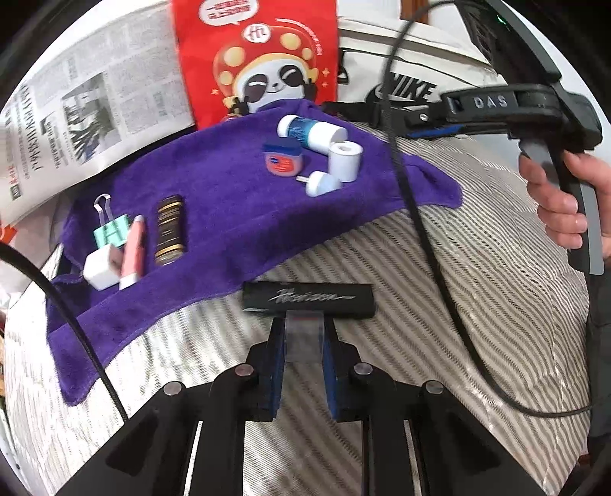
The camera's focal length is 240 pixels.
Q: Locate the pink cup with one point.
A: I can't spot any pink cup.
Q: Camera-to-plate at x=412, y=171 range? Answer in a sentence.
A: I'd need a view that shows the plate, and this one doesn't.
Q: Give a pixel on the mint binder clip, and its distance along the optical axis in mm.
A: x=111, y=229, 161 mm
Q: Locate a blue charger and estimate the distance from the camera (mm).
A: I can't tell, because I don't see any blue charger.
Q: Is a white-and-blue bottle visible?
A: yes
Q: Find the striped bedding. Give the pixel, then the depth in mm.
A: x=463, y=304, 132 mm
